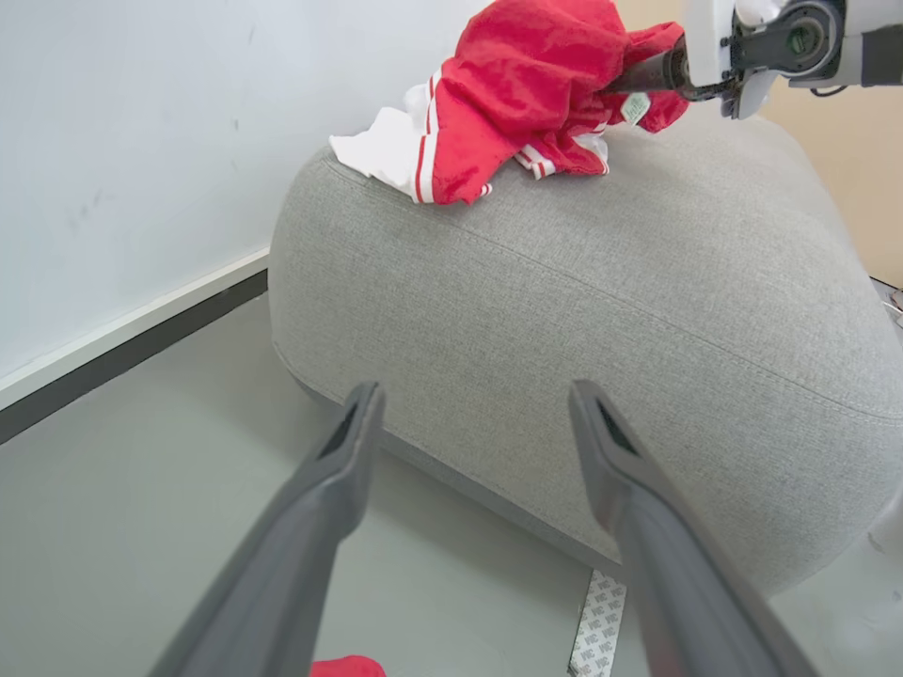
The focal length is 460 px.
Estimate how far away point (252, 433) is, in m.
0.543
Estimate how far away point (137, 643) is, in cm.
36.8
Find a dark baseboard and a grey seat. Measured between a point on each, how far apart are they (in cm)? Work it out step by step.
Dark baseboard: pixel (51, 396), depth ≈ 48.7 cm
Grey seat: pixel (616, 310), depth ≈ 32.2 cm
Gap across the image ≈ 56.9 cm
Depth gap = 48.7 - 32.2 = 16.5 cm
Straight-line distance = sqrt(gap across the image^2 + depth gap^2) = sqrt(56.9^2 + 16.5^2) = 59.2 cm
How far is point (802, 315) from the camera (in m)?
0.324
